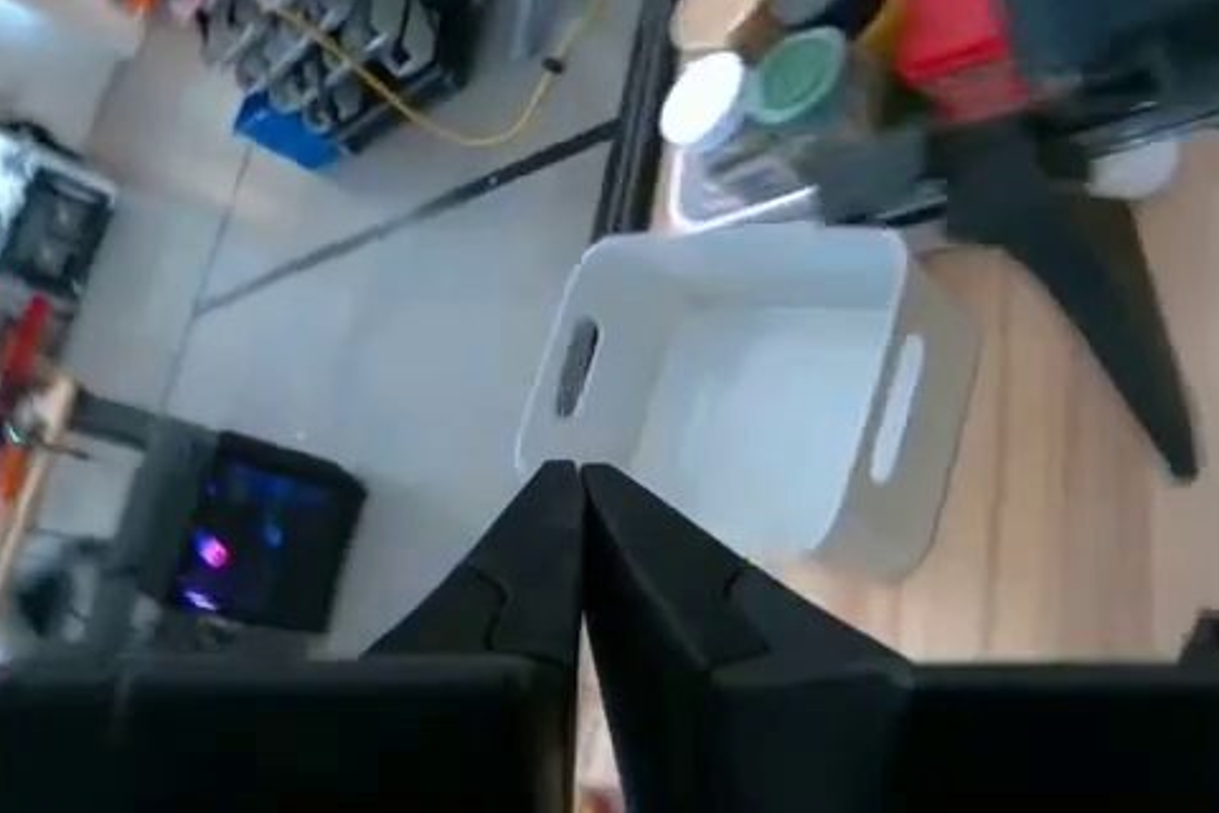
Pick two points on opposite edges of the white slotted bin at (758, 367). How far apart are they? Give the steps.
Real size ≈ 20.9 cm
Edges: (557, 323), (962, 433)
Apparent size = √((962 - 557)² + (433 - 323)²) = 420 px
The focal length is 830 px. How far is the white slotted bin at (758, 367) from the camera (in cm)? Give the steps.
Depth = focal length × real size / apparent size = 830 × 20.9 / 420 = 41.3 cm
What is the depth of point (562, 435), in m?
0.456
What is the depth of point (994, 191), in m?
0.200
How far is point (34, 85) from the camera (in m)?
5.281
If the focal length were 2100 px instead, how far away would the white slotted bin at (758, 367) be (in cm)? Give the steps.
Depth = focal length × real size / apparent size = 2100 × 20.9 / 420 = 104.5 cm
